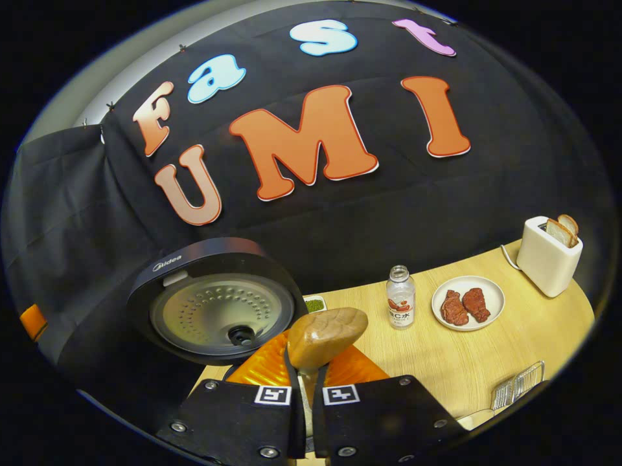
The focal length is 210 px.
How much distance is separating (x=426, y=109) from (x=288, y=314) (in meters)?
0.686

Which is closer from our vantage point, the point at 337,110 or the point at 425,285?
the point at 337,110

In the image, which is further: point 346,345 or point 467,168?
point 467,168

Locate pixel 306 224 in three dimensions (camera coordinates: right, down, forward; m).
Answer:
(-0.013, -0.030, 0.635)

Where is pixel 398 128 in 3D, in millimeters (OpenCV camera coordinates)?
(251, -337, 479)

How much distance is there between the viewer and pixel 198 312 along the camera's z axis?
19.8 centimetres

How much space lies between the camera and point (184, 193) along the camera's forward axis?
655mm

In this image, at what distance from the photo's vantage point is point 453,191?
0.533m

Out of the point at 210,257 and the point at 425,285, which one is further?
the point at 425,285

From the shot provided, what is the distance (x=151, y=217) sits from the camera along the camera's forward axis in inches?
28.97

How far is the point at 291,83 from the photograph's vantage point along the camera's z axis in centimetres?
44.5

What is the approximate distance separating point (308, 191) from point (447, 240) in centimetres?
50.3

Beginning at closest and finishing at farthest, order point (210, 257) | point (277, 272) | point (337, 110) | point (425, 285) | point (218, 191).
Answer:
point (210, 257) < point (277, 272) < point (337, 110) < point (425, 285) < point (218, 191)

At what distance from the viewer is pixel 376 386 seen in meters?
0.061

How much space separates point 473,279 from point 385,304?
277 mm

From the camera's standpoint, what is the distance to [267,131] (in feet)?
1.678

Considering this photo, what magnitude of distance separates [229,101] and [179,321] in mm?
660

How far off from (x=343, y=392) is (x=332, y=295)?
2.123 feet

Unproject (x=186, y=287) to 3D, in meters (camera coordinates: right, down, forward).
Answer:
(-0.125, 0.062, 0.175)

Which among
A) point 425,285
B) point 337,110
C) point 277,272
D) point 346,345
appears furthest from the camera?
point 425,285

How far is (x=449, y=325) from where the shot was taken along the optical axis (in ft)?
1.143

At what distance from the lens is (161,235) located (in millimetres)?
771

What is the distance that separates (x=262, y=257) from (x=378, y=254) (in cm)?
52.5
